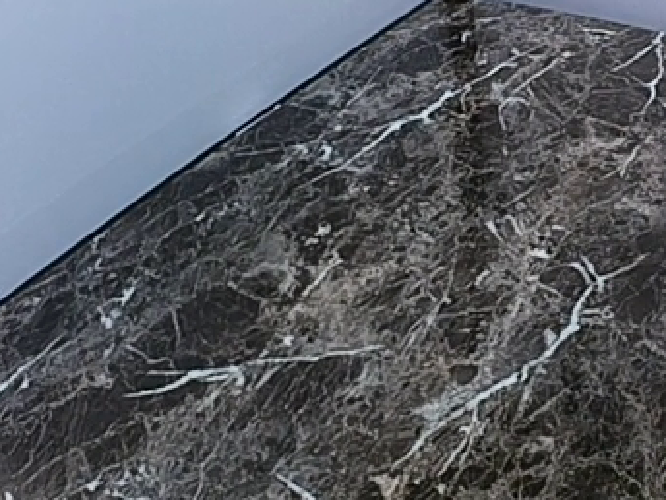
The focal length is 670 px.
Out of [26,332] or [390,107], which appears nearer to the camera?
[26,332]

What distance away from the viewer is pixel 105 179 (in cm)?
57.7

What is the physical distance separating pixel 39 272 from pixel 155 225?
4.66 inches

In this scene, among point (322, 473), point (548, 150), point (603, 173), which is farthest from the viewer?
point (548, 150)

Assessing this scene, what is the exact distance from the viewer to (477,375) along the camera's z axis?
390mm

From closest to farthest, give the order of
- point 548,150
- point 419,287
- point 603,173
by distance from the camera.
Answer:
1. point 419,287
2. point 603,173
3. point 548,150

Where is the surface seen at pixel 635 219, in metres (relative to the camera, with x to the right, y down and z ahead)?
(0.225, -0.019, 0.458)

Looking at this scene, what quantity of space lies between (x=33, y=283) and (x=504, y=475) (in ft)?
1.313

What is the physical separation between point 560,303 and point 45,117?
0.426 m

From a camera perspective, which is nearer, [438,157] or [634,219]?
[634,219]

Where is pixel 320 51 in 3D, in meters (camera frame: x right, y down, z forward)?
(-0.013, -0.225, 0.734)

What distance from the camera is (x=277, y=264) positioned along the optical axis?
0.492 meters

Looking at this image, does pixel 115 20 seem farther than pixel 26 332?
Yes

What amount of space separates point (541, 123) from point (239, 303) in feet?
1.023

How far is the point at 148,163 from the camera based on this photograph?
608mm

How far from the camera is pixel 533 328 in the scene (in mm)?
408

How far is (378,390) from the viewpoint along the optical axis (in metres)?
0.394

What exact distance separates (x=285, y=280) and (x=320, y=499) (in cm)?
17.7

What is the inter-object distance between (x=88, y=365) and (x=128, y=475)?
10.4cm

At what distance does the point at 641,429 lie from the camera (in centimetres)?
33.8

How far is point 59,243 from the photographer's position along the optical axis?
1.844 ft

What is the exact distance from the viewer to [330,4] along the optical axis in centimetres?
72.3

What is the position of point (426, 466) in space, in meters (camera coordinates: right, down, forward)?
(0.052, 0.118, 0.351)
